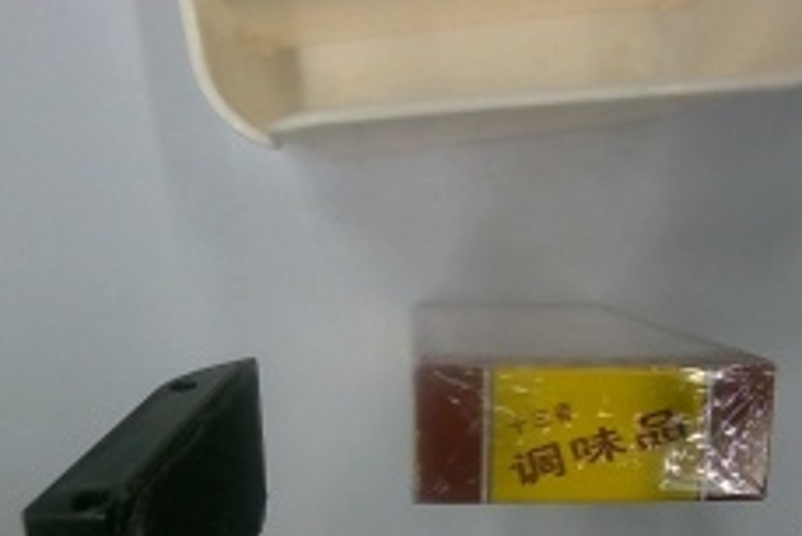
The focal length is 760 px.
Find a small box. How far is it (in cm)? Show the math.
Pixel: (583, 408)
Edge pixels: (418, 404), (772, 404)
Size in the image = 772 - 418 = 354 px
Actual size ~ 5.7 cm
Depth = focal length * actual size / size in the image = 760 * 5.7 / 354 = 12.2 cm
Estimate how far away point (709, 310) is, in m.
0.246
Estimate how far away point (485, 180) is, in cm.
23.5
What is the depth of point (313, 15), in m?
0.194
